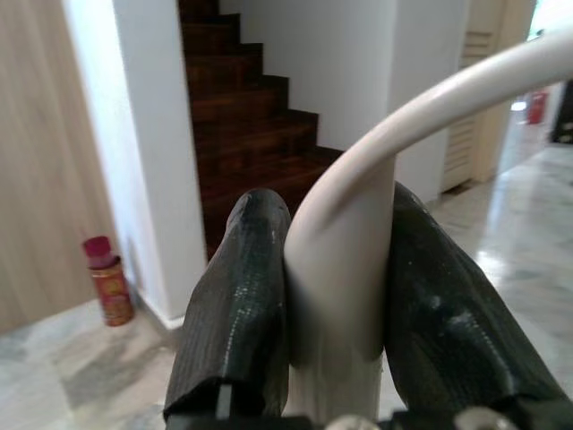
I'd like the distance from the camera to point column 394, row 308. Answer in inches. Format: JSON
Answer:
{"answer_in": 2.5}
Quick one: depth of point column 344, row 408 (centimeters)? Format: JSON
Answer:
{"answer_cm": 8.0}
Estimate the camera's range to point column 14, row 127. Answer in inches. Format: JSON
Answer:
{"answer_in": 41.4}
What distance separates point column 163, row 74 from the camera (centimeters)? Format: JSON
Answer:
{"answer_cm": 88.1}
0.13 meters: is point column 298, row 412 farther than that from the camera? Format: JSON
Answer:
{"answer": false}
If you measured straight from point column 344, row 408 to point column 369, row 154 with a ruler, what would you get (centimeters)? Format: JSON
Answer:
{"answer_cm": 5.8}
